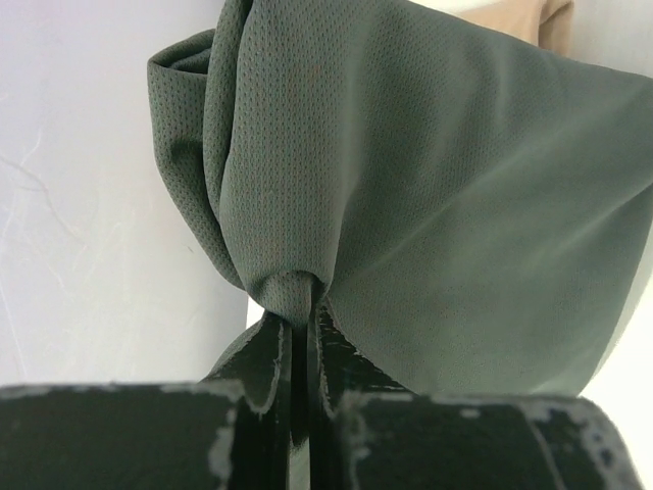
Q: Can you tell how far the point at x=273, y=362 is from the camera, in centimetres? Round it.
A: Roughly 9 cm from the viewpoint.
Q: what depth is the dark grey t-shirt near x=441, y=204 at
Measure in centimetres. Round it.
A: I'd say 15 cm.
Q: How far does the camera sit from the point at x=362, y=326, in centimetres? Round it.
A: Close to 16 cm.
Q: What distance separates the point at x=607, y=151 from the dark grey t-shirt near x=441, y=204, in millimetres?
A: roughly 84 mm
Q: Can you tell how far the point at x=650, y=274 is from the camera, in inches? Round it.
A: The depth is 9 in.
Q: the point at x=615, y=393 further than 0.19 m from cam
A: yes
